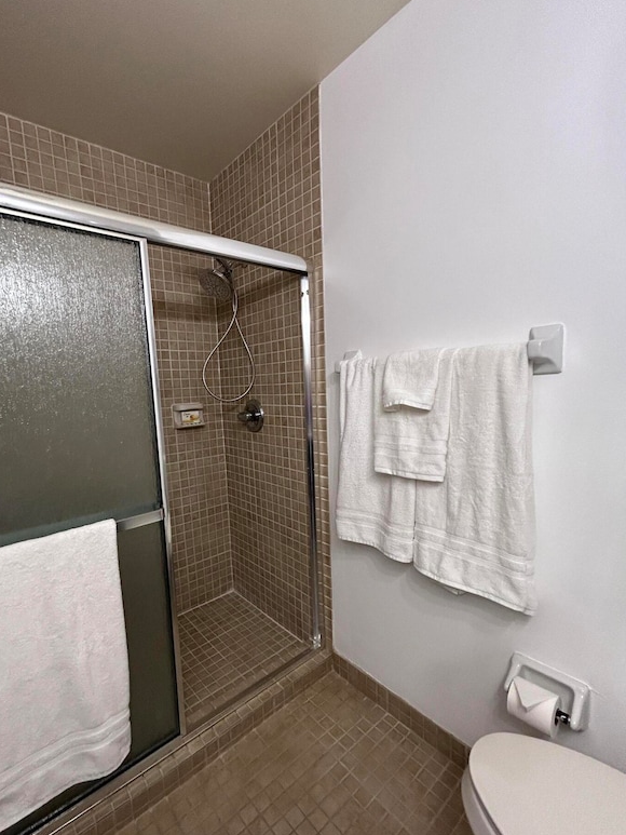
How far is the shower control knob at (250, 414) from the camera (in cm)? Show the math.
Edge pixels: (252, 399), (252, 432)
Real size: about 16.1 cm
Apparent size = 432 - 399 = 33 px
Focal length: about 370 px
Distance = focal length * real size / apparent size = 370 * 16.1 / 33 = 180.5 cm
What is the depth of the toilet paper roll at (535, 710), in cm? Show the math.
Edge pixels: (507, 693), (556, 717)
Real size: about 13.0 cm
Apparent size = sqrt((556 - 507)^2 + (717 - 693)^2) = 55 px
Distance = focal length * real size / apparent size = 370 * 13.0 / 55 = 87.5 cm
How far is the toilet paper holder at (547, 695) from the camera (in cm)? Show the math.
Edge pixels: (504, 680), (589, 720)
Real size: about 22.6 cm
Apparent size = sqrt((589 - 504)^2 + (720 - 680)^2) = 94 px
Distance = focal length * real size / apparent size = 370 * 22.6 / 94 = 89.0 cm
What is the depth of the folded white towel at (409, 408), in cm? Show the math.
Edge pixels: (414, 350), (407, 480)
Real size: about 37.0 cm
Apparent size = sqrt((414 - 407)^2 + (480 - 350)^2) = 130 px
Distance = focal length * real size / apparent size = 370 * 37.0 / 130 = 105.3 cm
